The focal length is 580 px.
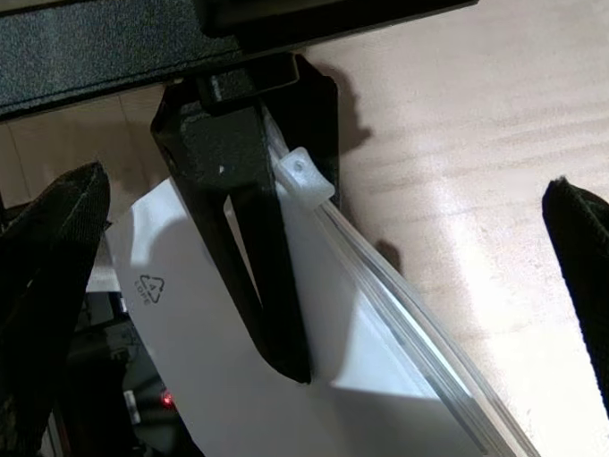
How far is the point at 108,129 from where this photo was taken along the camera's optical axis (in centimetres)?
113.2

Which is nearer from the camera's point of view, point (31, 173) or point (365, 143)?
point (365, 143)

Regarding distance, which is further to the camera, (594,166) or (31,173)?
(31,173)

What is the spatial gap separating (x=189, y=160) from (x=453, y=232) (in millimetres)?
156

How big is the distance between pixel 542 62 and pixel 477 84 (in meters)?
0.032

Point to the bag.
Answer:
(287, 411)

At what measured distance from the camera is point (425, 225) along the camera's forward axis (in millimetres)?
262

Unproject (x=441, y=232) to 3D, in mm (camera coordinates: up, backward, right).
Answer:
(-2, -261, 62)

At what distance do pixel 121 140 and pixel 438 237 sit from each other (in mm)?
980

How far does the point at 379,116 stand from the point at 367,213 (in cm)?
4.6

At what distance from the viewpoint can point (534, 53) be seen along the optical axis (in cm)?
27.0

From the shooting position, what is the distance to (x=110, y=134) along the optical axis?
1130 millimetres

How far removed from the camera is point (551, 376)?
0.247 meters

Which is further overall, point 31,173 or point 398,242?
point 31,173

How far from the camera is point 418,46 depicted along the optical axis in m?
0.272

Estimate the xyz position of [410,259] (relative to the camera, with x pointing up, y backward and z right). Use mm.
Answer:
(-14, -261, 47)

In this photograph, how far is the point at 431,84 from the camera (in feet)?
0.886

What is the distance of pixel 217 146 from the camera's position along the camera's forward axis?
0.454 ft
